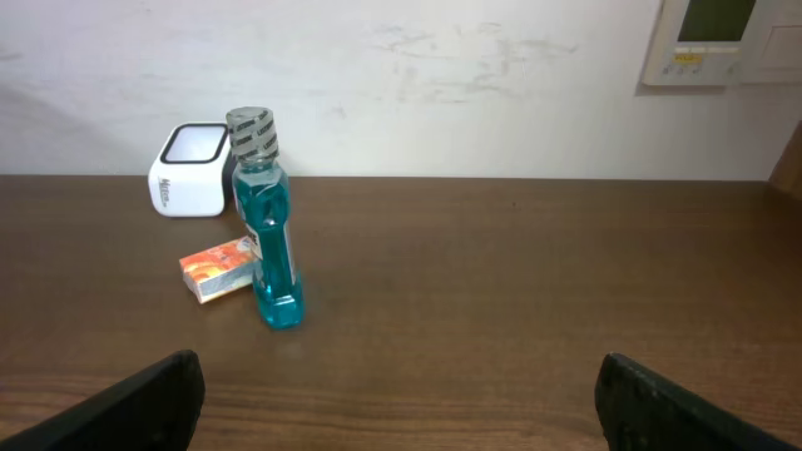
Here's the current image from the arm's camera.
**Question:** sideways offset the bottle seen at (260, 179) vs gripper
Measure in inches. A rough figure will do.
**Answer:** 4 to the left

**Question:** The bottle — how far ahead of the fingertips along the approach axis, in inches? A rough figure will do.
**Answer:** 8

